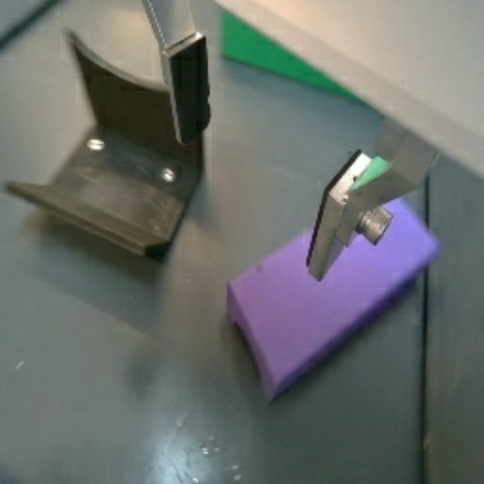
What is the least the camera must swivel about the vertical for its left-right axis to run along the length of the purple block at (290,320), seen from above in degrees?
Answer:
30 deg.
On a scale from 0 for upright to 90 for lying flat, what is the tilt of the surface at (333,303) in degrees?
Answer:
89 deg.
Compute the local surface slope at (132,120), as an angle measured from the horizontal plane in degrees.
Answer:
90 deg.
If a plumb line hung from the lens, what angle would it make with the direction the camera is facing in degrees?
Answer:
34 deg.
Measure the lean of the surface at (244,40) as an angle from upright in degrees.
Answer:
1 deg.
